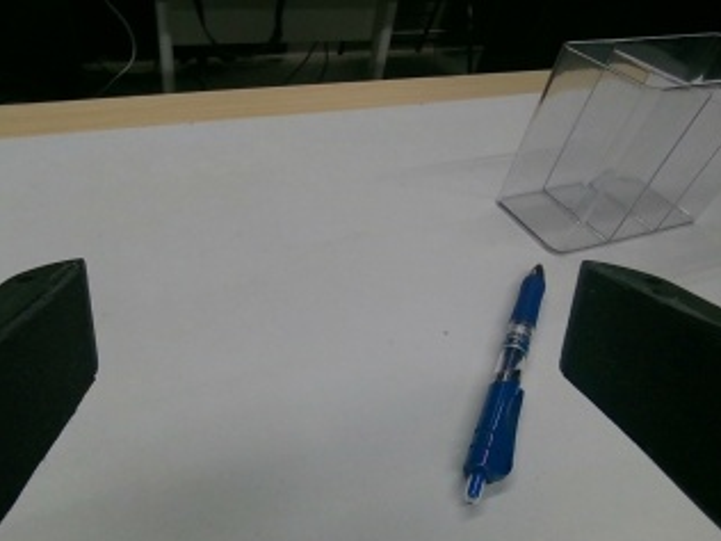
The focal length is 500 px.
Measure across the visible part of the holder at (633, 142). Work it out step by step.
Real size: about 16.0 cm
Edge pixels: (539, 238), (715, 32)
Size in pixels = sqrt((715 - 539)^2 + (238 - 32)^2) = 271 px
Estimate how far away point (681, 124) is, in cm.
24.3
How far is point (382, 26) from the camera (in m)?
1.641
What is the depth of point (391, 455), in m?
0.190
